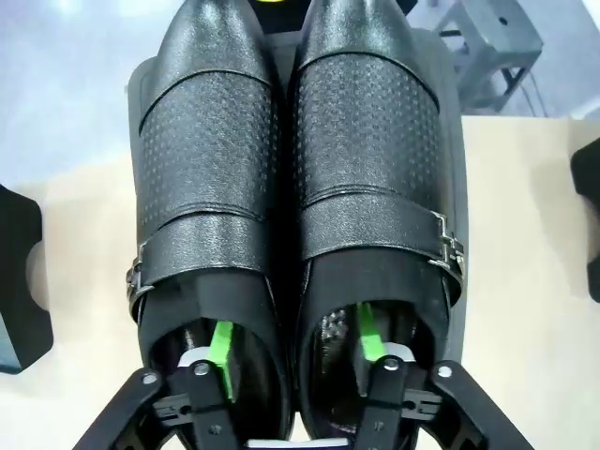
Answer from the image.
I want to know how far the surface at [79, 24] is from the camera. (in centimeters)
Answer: 114.8cm
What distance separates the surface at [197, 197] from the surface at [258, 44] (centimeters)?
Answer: 8.3cm
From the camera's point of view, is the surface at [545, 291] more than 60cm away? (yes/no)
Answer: no
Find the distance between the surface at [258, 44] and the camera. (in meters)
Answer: 0.145m
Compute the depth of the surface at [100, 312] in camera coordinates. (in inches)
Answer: 11.5in
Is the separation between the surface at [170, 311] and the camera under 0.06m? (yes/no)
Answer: no
